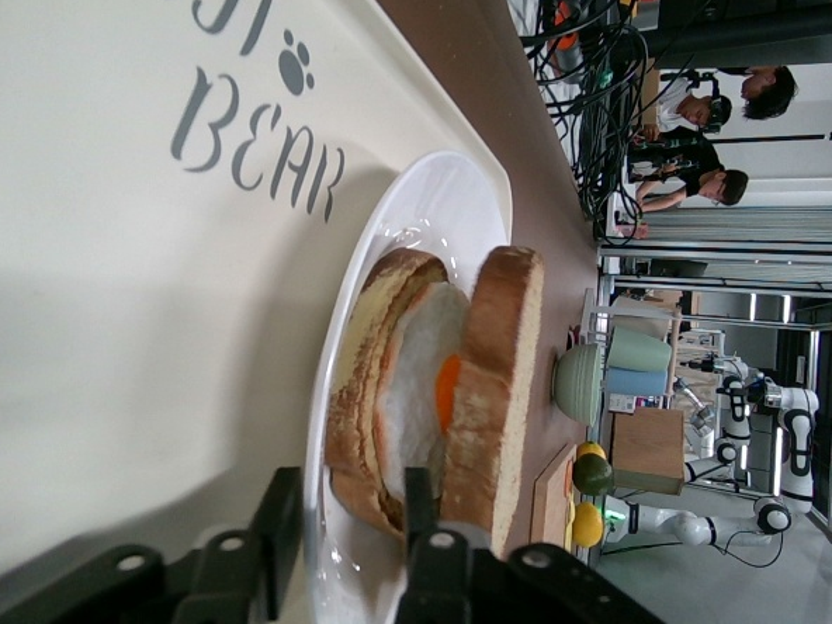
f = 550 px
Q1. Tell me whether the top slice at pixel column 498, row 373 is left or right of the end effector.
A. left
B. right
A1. B

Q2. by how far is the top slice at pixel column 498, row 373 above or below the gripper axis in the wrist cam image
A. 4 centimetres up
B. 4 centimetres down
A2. A

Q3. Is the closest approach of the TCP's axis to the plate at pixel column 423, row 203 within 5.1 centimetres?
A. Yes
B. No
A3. B

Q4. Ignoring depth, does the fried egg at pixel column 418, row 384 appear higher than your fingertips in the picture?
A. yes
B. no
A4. A

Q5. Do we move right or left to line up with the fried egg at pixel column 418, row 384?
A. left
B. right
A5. B

